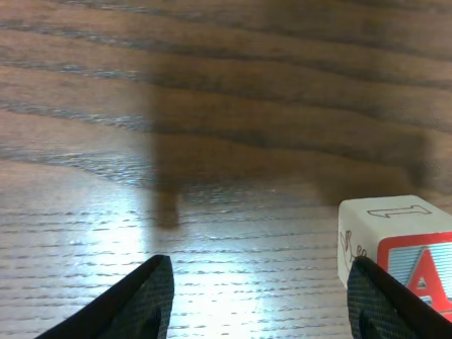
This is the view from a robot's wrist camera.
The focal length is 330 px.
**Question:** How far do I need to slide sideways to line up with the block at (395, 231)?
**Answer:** About 1.5 inches to the right.

